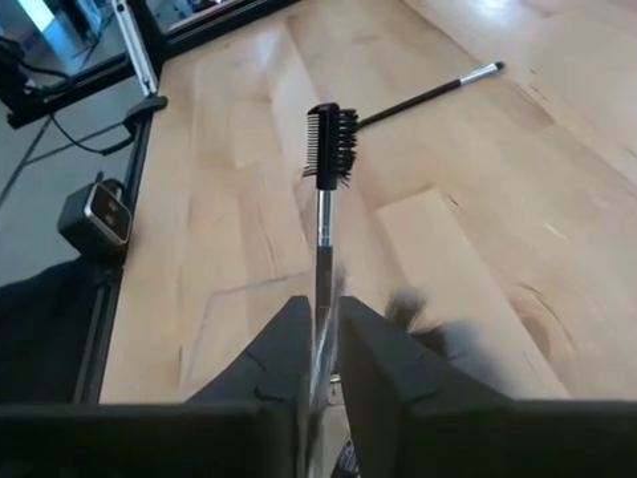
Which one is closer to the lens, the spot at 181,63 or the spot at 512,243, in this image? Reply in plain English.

For the spot at 181,63 versus the spot at 512,243, closer to the camera is the spot at 512,243.

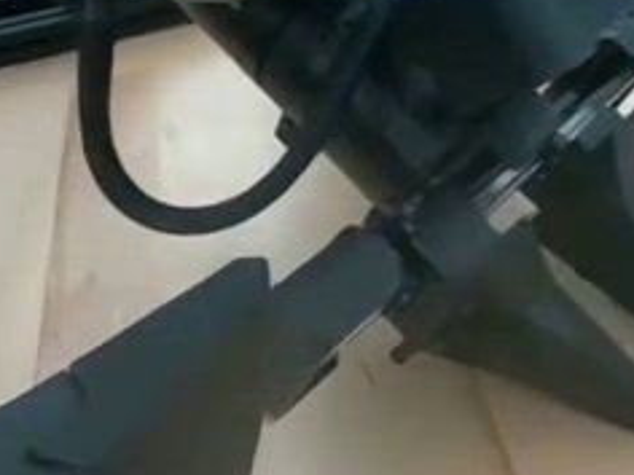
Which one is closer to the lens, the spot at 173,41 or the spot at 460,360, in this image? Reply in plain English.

For the spot at 173,41 versus the spot at 460,360, closer to the camera is the spot at 460,360.

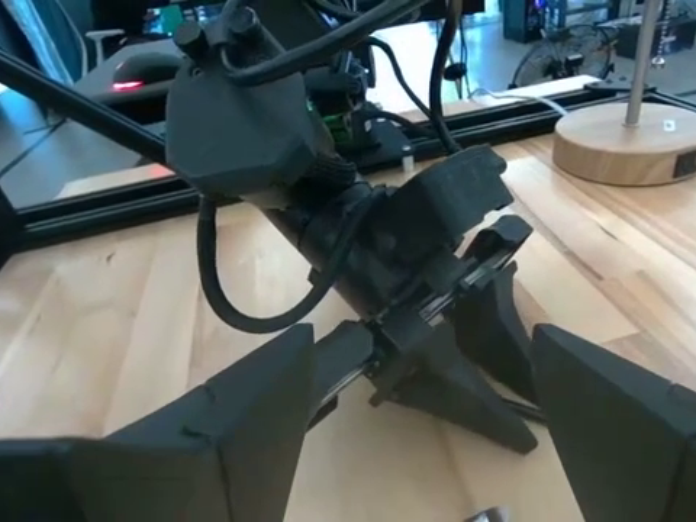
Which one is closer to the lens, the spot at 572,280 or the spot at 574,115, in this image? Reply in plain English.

For the spot at 572,280 versus the spot at 574,115, closer to the camera is the spot at 572,280.

